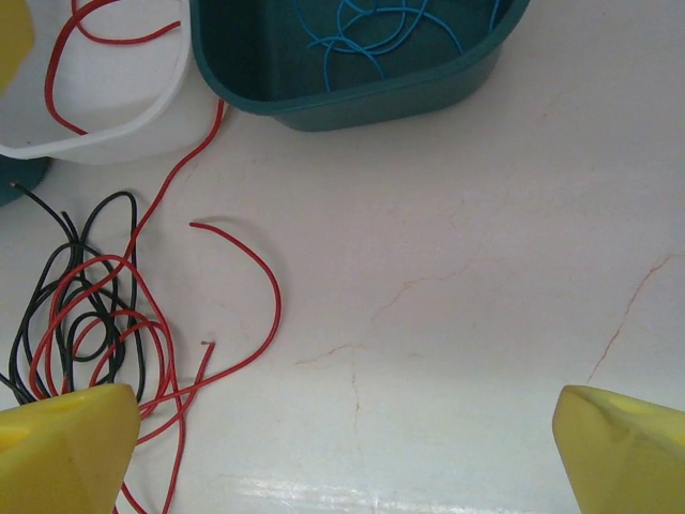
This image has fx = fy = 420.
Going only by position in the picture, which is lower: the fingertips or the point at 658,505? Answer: In the picture, the point at 658,505 appears lower than the fingertips.
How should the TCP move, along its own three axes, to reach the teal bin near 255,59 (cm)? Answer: 5.6 cm to the left, 6.5 cm up and 21.7 cm forward, gripper frame.
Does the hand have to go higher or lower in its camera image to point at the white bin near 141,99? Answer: Move the hand up.
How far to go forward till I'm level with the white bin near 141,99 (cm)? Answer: 24.9 cm in the pointing direction.
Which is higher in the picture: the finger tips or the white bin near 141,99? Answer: In the picture, the white bin near 141,99 appears higher than the finger tips.
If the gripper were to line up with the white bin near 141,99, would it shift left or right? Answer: It's left for the white bin near 141,99.
